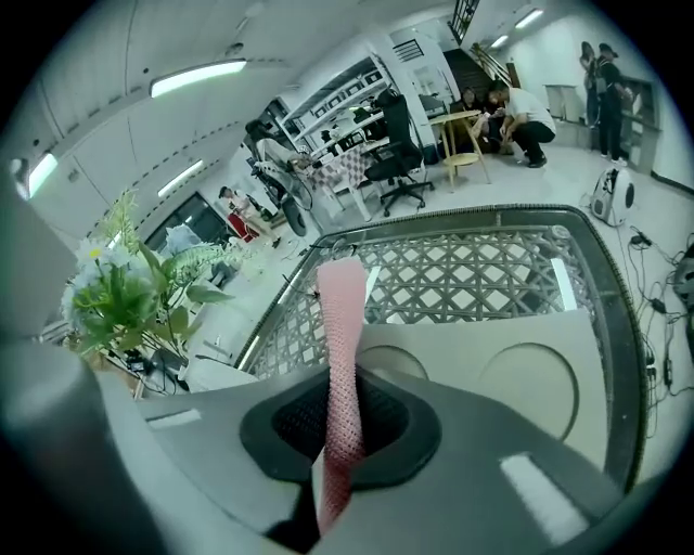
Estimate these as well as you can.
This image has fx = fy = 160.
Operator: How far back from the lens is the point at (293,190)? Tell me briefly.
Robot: Roughly 1.50 metres from the viewpoint.
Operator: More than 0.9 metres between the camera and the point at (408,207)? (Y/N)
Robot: Y
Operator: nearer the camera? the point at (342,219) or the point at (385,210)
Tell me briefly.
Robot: Should be the point at (385,210).
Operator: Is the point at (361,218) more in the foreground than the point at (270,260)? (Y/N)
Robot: Y
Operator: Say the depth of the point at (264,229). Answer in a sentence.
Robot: It's about 3.02 metres away.
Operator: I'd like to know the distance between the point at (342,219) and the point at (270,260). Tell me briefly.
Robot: Best guess: 1.57 metres.
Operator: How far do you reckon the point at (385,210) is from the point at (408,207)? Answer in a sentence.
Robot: They're about 0.25 metres apart.
